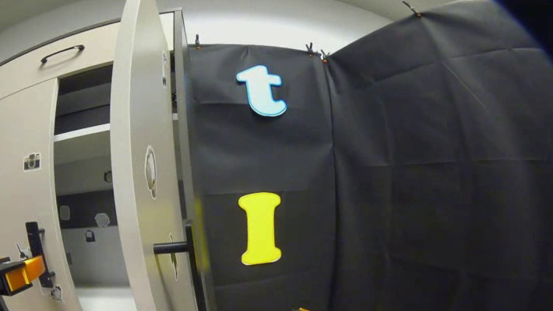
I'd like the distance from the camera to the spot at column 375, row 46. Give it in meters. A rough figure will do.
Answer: It's 0.44 meters away.
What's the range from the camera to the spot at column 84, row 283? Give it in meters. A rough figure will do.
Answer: That's 0.23 meters.
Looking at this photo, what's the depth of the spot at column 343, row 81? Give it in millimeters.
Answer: The spot at column 343, row 81 sits about 525 millimeters away.
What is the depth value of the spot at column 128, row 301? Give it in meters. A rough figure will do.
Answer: 0.21 meters or so.
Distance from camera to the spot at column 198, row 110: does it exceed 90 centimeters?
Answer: No
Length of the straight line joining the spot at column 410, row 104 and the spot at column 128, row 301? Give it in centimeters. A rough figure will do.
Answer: I'd say 53 centimeters.
